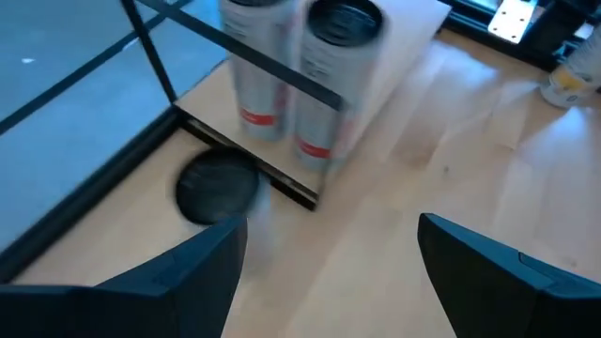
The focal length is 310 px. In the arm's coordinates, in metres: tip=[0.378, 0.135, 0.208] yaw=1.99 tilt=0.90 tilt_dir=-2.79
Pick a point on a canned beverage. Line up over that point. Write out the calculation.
Canned beverage: pixel (257, 20)
Going straight down, the gripper lands at: (296, 308)
Offset right in the picture ≈ -0.039 m
Offset up in the picture ≈ 0.150 m
Picture right, in the arm's axes = (cos(yaw), sin(yaw)) = (cos(1.99), sin(1.99)) = (-0.407, 0.913)
Picture up, in the arm's axes = (-sin(yaw), cos(yaw)) = (-0.913, -0.407)
Move = offset right * picture right + offset up * picture up = -0.039 * (-0.407, 0.913) + 0.150 * (-0.913, -0.407) = (-0.121, -0.097) m
Target = tip + move = (0.378, 0.135) + (-0.121, -0.097) = (0.257, 0.038) m
Distance to move = sqrt((-0.121)^2 + (-0.097)^2) = 0.155 m
Lined up before moving (within 0.02 m)? 0.155 >= 0.02, so no
